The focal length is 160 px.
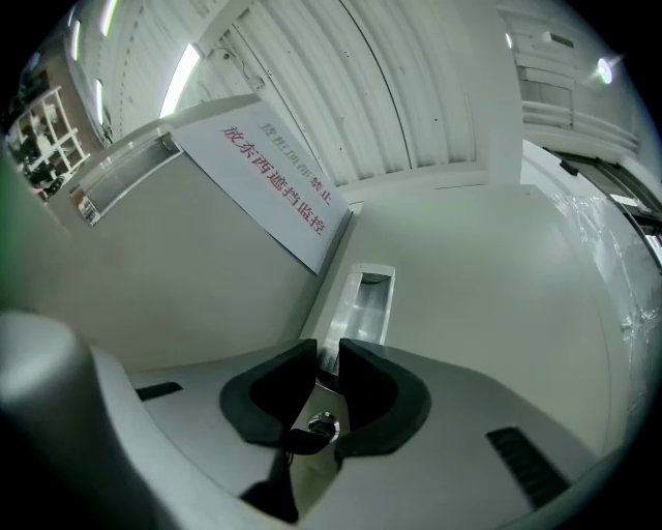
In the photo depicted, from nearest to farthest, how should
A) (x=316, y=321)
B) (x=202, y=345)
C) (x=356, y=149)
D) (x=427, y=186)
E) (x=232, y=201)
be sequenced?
1. (x=202, y=345)
2. (x=232, y=201)
3. (x=316, y=321)
4. (x=427, y=186)
5. (x=356, y=149)

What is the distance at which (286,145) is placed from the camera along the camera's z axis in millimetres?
183

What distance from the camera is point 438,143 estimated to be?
0.812 meters

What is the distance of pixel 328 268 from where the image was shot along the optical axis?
20.5cm

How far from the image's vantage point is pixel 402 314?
125mm

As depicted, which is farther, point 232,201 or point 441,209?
point 441,209

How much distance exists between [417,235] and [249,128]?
239 mm

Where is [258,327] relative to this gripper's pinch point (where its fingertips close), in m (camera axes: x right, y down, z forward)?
(-0.057, 0.007, 0.022)

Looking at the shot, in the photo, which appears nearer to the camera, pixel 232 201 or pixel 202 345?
pixel 202 345

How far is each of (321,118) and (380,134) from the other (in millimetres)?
465

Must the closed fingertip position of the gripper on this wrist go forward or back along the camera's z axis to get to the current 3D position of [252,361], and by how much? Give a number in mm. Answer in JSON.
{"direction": "back", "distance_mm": 38}

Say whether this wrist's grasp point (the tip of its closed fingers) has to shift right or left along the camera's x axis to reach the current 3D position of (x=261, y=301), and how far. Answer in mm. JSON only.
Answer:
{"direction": "left", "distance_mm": 55}

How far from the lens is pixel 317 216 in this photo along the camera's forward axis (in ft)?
0.678

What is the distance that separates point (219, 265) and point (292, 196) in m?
0.115

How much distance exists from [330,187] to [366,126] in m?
1.125

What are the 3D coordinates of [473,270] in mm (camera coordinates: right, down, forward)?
(132, 9, 112)

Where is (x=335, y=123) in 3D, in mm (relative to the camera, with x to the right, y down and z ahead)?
(53, -1043, 957)

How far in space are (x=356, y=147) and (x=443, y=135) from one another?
2.135ft

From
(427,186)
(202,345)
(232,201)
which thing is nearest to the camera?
(202,345)

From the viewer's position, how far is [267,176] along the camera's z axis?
0.515ft

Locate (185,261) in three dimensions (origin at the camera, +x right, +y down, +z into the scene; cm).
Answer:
(-10.8, 0.0, 9.4)

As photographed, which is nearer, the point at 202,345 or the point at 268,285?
the point at 202,345

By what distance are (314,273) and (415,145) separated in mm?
1279

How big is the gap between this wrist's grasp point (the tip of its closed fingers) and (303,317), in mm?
64

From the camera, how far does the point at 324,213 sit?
0.220 meters

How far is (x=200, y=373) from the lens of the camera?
0.157ft

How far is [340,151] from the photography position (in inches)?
44.40
